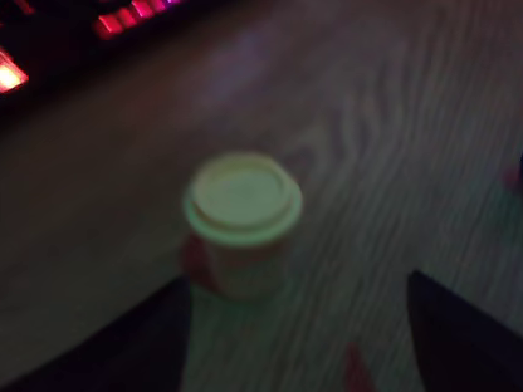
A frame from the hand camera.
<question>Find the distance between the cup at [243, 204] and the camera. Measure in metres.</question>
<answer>0.178 m</answer>
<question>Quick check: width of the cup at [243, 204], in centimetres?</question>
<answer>3.4 cm</answer>
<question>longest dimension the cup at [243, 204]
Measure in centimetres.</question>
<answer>4.9 cm</answer>
